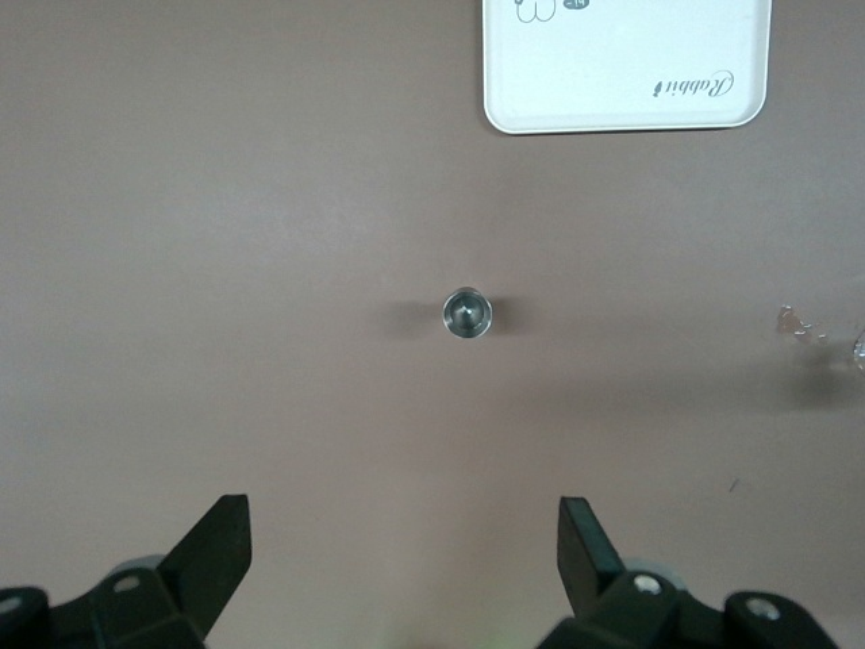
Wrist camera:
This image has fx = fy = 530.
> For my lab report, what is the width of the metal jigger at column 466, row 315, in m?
The metal jigger at column 466, row 315: about 0.051 metres.
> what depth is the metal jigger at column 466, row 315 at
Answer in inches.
Somewhere near 20.3 inches.
